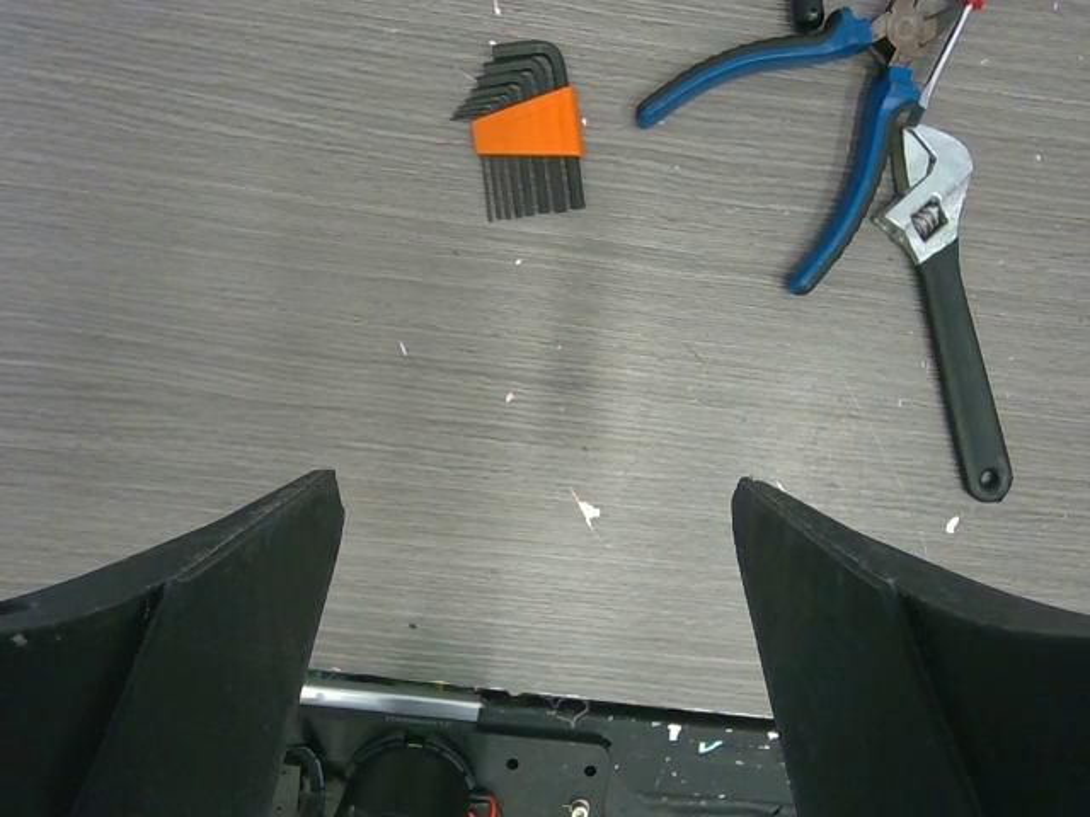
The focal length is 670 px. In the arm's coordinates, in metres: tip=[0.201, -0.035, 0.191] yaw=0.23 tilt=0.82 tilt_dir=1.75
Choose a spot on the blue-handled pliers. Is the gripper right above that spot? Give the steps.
Blue-handled pliers: pixel (898, 33)
Spot straight below the gripper: (519, 422)
Error right in the picture ≈ 0.171 m
Error up in the picture ≈ 0.180 m
Picture right, in the arm's axes = (cos(yaw), sin(yaw)) = (cos(0.23), sin(0.23)) = (0.974, 0.228)
Picture up, in the arm's axes = (-sin(yaw), cos(yaw)) = (-0.228, 0.974)
Move = error right × picture right + error up × picture up = 0.171 × (0.974, 0.228) + 0.180 × (-0.228, 0.974) = (0.126, 0.214) m
New position = tip + move = (0.201, -0.035) + (0.126, 0.214) = (0.327, 0.179) m
Length of the move = √(0.126² + 0.214²) = 0.248 m
Lined up (within 0.02 m)? 0.248 ≥ 0.02, so no
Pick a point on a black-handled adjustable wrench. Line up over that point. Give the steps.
Black-handled adjustable wrench: pixel (932, 162)
Spot straight below the gripper: (519, 422)
Error right in the picture ≈ 0.195 m
Error up in the picture ≈ 0.125 m
Picture right, in the arm's axes = (cos(yaw), sin(yaw)) = (cos(0.23), sin(0.23)) = (0.974, 0.228)
Picture up, in the arm's axes = (-sin(yaw), cos(yaw)) = (-0.228, 0.974)
Move = error right × picture right + error up × picture up = 0.195 × (0.974, 0.228) + 0.125 × (-0.228, 0.974) = (0.161, 0.166) m
New position = tip + move = (0.201, -0.035) + (0.161, 0.166) = (0.362, 0.131) m
Length of the move = √(0.161² + 0.166²) = 0.231 m
Already lined up (within 0.02 m)? 0.231 ≥ 0.02, so no
